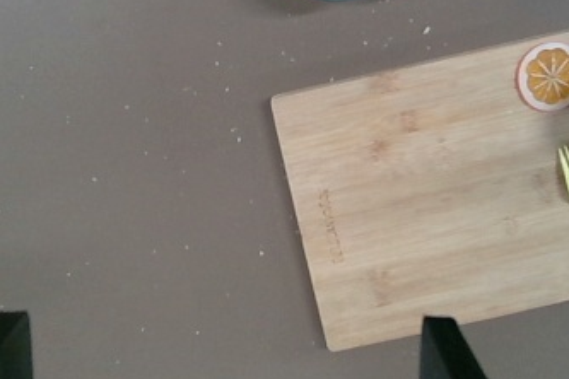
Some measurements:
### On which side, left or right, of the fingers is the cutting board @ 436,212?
right

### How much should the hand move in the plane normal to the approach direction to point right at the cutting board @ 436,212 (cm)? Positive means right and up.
[15, -9]

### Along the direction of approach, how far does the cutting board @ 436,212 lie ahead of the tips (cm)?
40

